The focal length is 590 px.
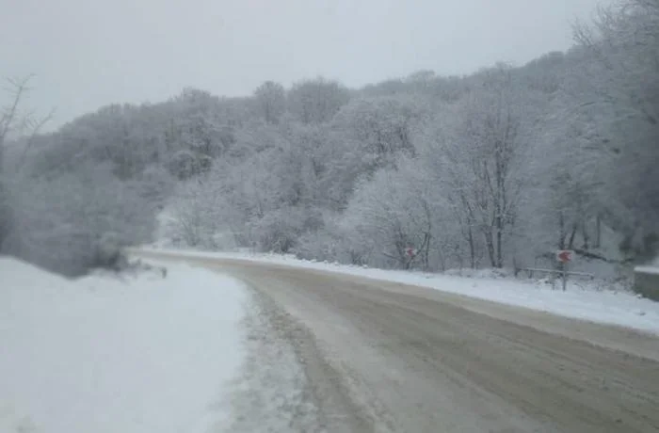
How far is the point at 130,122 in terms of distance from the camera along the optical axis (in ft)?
37.6

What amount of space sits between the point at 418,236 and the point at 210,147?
1509 cm

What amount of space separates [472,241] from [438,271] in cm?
219

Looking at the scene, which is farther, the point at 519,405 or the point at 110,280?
the point at 110,280

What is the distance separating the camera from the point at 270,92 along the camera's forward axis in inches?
3088

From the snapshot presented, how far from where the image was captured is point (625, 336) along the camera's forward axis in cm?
970

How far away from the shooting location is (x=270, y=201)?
51.3 metres

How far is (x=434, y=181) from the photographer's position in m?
28.6

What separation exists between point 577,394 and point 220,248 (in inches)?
1584

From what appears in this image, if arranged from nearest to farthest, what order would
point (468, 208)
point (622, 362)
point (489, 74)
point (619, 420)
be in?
point (619, 420) < point (622, 362) < point (468, 208) < point (489, 74)

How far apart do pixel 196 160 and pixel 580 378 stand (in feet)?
57.9

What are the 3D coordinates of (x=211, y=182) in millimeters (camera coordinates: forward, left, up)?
(33156, 6667, 1939)

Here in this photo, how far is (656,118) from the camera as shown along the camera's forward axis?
19.4 metres

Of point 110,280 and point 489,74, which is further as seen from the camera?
point 489,74

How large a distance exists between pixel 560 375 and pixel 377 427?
2.92 meters

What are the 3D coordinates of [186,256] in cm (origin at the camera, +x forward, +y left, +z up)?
(1755, 426, -119)

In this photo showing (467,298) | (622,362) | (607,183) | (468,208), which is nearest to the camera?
(622,362)

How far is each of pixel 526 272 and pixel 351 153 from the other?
91.2ft

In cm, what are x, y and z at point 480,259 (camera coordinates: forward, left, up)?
(2930, -753, -214)

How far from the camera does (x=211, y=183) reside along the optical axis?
110 feet

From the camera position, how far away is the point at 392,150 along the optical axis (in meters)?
52.4

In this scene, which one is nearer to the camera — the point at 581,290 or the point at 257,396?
the point at 257,396

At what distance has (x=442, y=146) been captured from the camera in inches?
1124
